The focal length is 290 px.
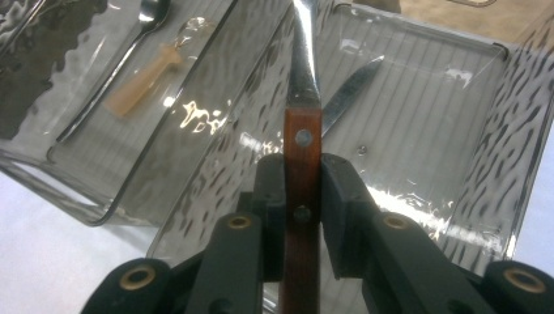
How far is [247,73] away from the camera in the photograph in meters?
0.242

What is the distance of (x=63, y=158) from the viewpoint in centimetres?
26.2

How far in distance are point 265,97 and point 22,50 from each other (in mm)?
192

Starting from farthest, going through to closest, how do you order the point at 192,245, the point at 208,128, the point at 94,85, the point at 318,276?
the point at 94,85 > the point at 208,128 > the point at 192,245 > the point at 318,276

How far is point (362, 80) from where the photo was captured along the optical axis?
23.7 centimetres

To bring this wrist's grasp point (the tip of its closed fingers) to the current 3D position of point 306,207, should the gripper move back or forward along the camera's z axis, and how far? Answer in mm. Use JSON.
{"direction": "back", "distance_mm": 26}

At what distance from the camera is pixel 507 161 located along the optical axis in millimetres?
155

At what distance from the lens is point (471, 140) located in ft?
0.695

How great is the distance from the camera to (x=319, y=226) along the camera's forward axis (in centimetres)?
8.8

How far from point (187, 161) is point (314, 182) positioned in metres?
0.147

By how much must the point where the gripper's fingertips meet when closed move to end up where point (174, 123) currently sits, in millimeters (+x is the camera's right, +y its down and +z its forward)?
(-73, -28, 66)

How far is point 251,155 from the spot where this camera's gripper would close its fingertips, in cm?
11.0

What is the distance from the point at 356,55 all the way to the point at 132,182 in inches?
7.88

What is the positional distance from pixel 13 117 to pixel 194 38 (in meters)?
0.164

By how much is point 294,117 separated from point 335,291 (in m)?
0.159

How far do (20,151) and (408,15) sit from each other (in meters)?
0.383

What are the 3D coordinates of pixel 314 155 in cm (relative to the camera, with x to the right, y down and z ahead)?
(1.1, -0.1, 8.5)

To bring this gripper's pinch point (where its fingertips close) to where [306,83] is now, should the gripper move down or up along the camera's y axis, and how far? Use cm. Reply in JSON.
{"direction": "up", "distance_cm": 2.9}

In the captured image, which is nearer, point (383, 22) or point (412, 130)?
point (412, 130)

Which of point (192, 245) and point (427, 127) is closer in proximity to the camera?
point (192, 245)

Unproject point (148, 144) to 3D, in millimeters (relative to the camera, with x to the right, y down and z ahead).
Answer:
(-75, -7, 166)

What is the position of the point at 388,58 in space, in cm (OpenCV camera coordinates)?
(9.5, -8.4, 23.9)

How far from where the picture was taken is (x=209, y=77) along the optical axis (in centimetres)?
19.4

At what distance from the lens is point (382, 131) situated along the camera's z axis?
22.3 cm

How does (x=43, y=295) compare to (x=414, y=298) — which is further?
(x=43, y=295)

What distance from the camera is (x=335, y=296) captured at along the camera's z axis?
196 millimetres

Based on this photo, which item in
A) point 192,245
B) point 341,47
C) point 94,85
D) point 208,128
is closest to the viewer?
point 192,245
